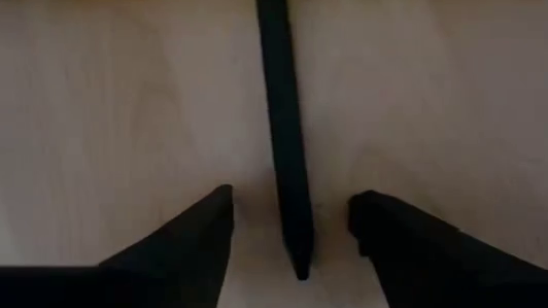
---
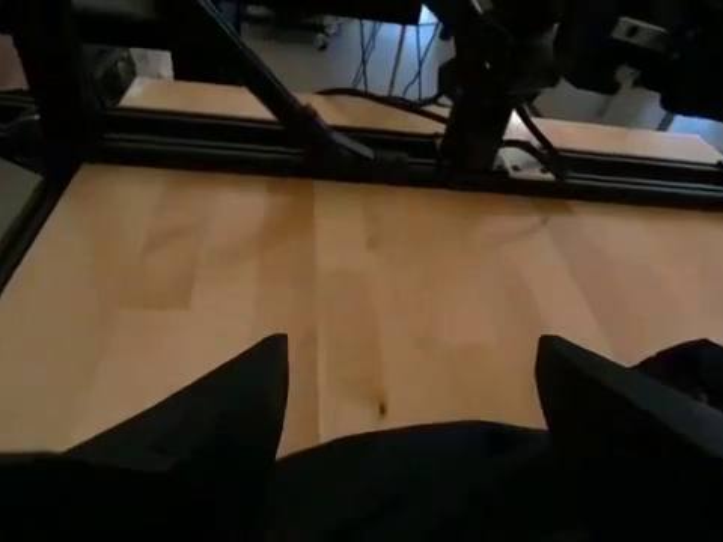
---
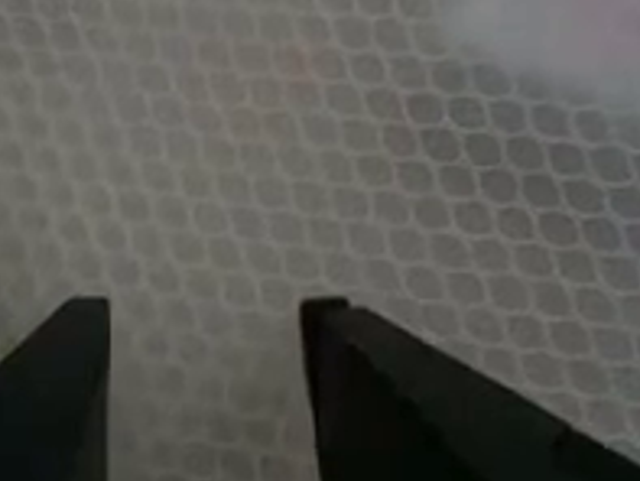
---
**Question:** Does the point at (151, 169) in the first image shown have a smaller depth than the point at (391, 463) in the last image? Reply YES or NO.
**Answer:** NO

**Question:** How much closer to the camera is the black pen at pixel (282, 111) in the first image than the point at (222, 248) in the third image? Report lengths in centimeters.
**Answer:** 2.6

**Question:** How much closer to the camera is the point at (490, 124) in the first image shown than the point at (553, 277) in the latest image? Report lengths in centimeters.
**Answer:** 5.2

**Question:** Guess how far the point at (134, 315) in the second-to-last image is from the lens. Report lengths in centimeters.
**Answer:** 31.4

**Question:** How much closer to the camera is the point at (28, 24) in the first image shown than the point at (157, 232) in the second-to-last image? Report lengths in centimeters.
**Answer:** 25.8

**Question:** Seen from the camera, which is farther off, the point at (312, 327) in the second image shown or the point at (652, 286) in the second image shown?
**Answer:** point at (652, 286) in the second image shown

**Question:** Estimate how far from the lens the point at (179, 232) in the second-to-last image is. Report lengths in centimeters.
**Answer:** 37.9

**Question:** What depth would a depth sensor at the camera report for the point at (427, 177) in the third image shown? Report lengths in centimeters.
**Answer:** 13.8

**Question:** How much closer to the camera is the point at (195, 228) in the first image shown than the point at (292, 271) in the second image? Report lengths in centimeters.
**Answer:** 29.2

